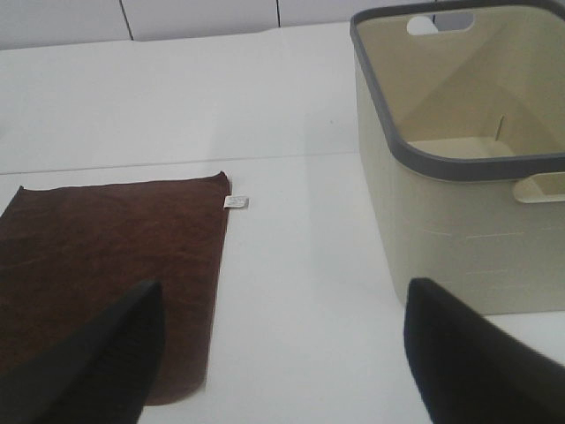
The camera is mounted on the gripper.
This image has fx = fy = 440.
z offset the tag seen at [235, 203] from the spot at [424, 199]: 24.6 cm
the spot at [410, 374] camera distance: 40.3 cm
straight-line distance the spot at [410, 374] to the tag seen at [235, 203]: 29.5 cm
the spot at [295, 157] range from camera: 65.3 cm
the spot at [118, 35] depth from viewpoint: 102.9 cm
